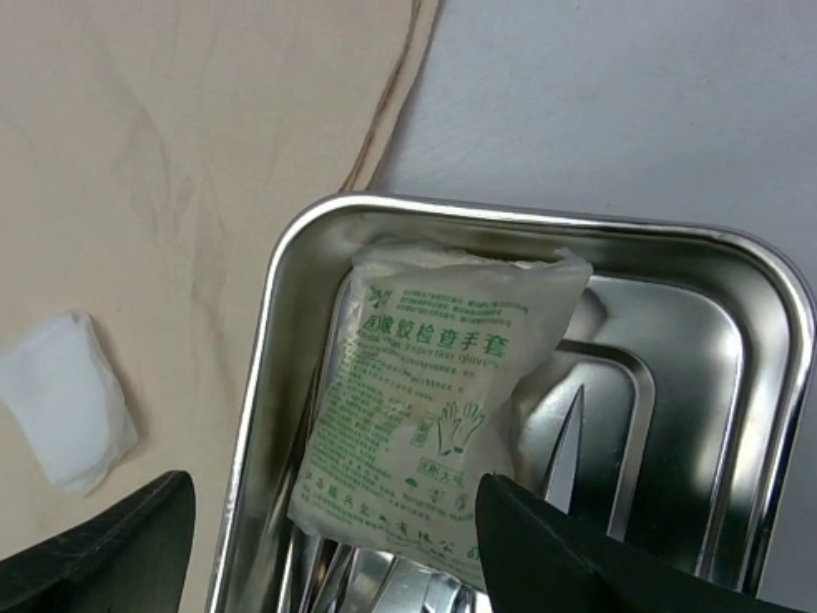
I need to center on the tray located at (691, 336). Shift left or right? right
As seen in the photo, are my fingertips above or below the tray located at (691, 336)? below
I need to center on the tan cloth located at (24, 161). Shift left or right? left
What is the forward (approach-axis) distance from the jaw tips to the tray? 6.8 centimeters
